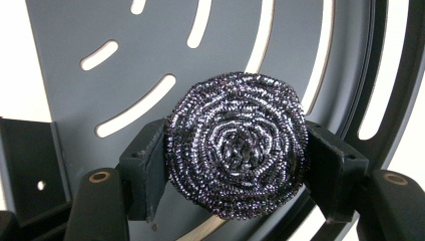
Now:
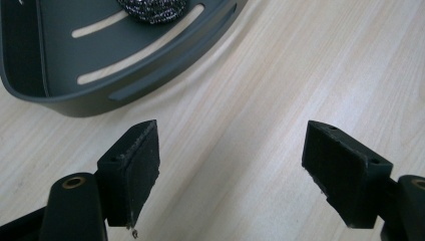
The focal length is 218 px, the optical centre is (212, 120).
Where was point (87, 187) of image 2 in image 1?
on the gripper
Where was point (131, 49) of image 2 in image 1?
[195, 218]
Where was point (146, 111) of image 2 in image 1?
out of view
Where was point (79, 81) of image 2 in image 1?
out of view
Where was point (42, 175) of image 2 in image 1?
out of view
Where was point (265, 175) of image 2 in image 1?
out of view
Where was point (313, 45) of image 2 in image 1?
out of view
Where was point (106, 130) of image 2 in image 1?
out of view
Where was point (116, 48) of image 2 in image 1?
[175, 218]
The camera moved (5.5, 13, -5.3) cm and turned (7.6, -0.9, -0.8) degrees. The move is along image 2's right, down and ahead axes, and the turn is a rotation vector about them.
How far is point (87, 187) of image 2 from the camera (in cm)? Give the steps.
Same point in image 1: it moves with the camera, so can't triangulate
Depth by eye ~ 6.3 cm
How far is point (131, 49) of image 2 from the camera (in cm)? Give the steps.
Same point in image 1: (195, 218)
Lens distortion: small
Corrected for the turn = (195, 218) rotated by (-7.6, 0.9, 0.8) degrees = (196, 255)
Parallax in y = 255 - 49 = 206 px
Pixels from centre = 255 - 120 = 135 px
Depth = (focal length * move down - pixels from centre * move ahead) / parallax = (218 * 13 - 135 * (-5.3)) / 206 = (2834 - (-715.5)) / 206 = 3549.5 / 206 = 17.2 cm
